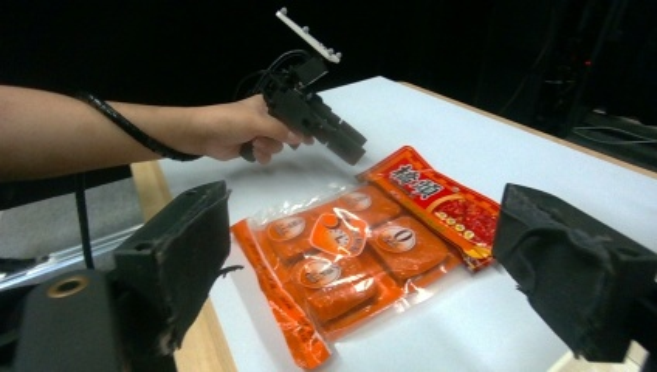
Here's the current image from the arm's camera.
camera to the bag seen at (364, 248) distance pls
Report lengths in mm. 310 millimeters from the camera.
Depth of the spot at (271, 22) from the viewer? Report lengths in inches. The camera is 48.6 inches from the spot at (271, 22).
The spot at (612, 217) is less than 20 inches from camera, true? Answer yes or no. Yes
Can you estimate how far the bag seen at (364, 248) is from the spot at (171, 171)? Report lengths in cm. Just about 31.2 centimeters.
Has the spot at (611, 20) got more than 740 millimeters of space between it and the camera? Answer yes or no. Yes
